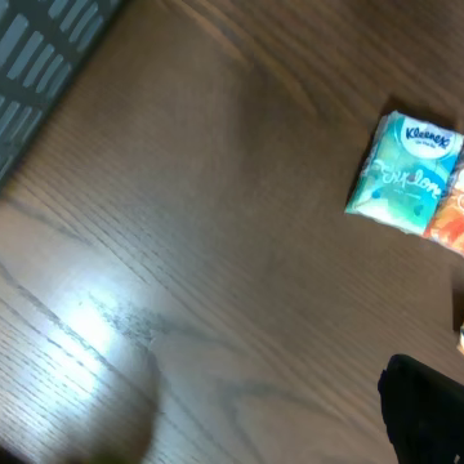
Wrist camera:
1. Does the TCP fall short of the teal packet seen at (416, 148) after 50 cm along its heading?
nope
2. To center the gripper on the teal packet seen at (416, 148), go left or right?
Easy: right.
